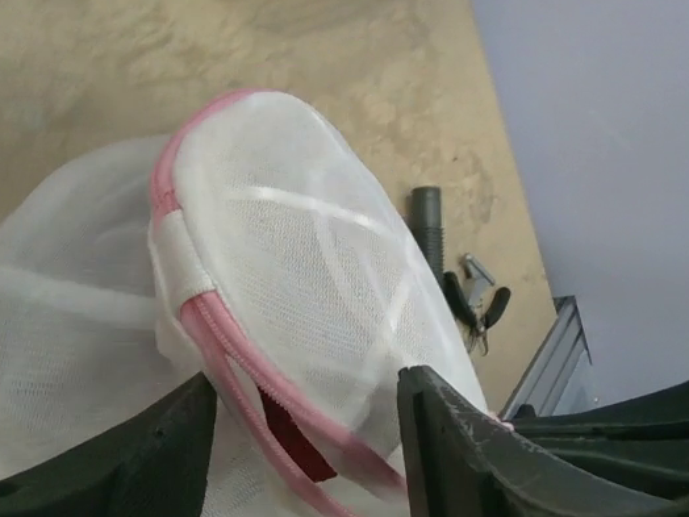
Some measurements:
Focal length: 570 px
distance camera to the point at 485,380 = 519 millimeters
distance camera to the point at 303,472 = 135 millimeters
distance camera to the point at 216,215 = 145 millimeters
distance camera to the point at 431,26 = 525 millimeters
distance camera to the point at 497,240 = 576 millimeters
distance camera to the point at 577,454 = 210 millimeters
